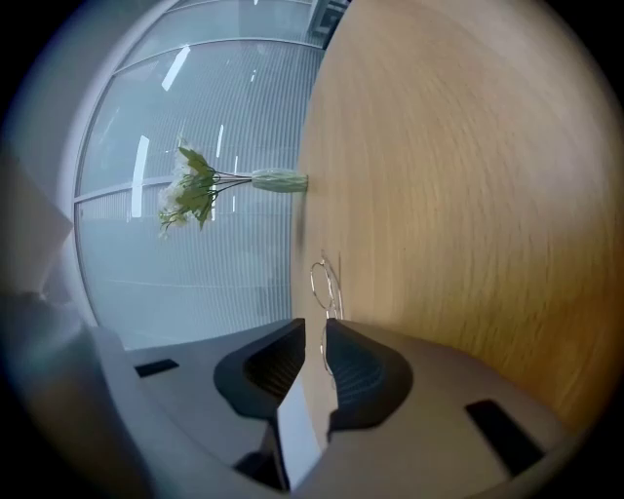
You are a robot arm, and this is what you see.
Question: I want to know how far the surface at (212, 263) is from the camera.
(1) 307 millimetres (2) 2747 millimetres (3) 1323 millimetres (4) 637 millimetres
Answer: (4) 637 millimetres

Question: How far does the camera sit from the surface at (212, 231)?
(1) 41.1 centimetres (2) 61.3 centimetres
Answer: (2) 61.3 centimetres

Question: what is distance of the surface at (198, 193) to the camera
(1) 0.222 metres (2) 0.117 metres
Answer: (1) 0.222 metres

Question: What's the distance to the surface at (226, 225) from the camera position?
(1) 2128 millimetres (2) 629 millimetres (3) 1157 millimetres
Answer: (2) 629 millimetres

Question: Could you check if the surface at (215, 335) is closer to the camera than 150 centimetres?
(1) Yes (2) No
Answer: (1) Yes

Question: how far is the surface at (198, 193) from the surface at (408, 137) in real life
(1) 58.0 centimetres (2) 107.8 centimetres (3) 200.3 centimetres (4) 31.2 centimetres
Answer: (4) 31.2 centimetres

